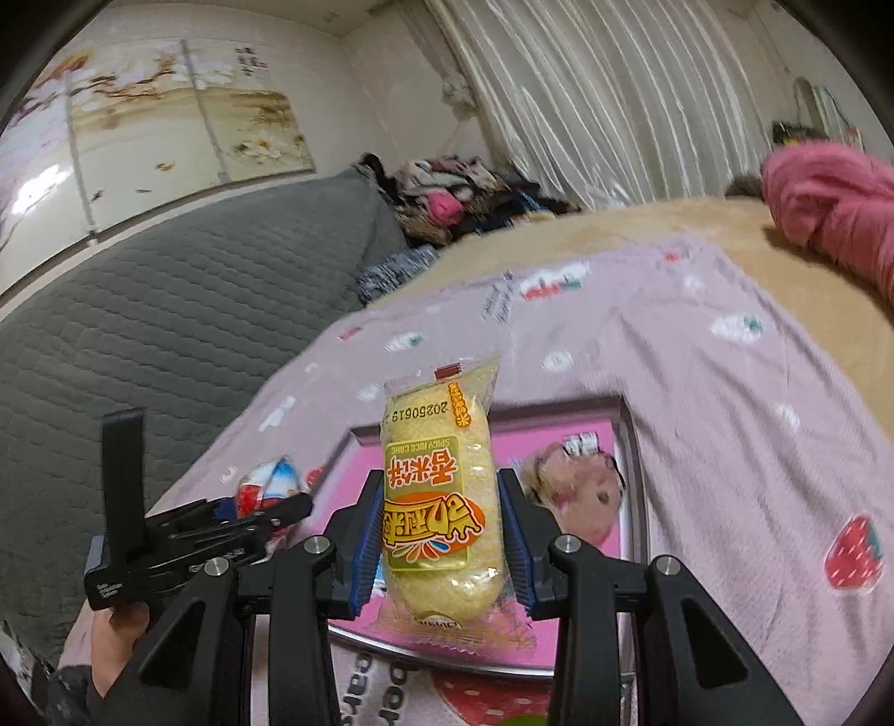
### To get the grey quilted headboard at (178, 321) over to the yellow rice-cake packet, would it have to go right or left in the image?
Right.

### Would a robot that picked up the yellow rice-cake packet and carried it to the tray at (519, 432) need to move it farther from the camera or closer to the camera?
Farther.

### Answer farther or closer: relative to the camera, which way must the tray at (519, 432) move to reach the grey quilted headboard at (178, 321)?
Farther.

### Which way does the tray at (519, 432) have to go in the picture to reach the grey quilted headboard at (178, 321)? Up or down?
Up.

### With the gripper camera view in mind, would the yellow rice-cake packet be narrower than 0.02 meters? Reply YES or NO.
NO.

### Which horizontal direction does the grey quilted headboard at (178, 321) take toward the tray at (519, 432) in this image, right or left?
Right.

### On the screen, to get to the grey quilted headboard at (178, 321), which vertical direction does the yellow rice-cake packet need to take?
Up.

